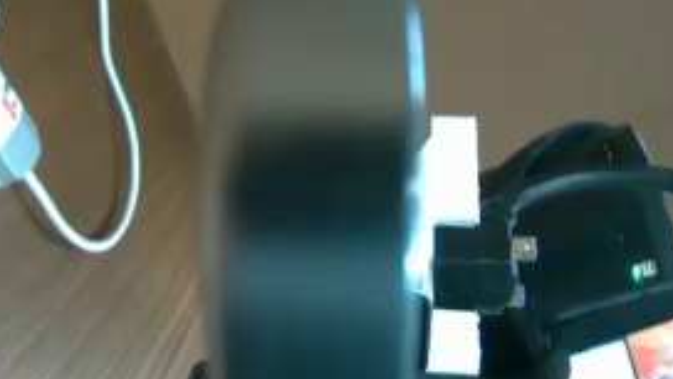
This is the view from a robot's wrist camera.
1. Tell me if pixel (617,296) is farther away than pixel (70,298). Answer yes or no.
No
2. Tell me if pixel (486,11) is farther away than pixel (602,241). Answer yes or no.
Yes
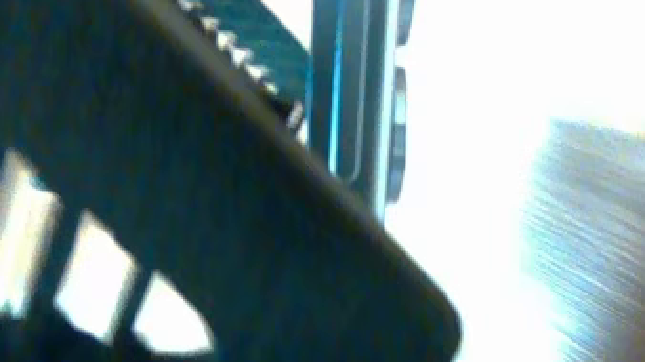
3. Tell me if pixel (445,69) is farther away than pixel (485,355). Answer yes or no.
Yes
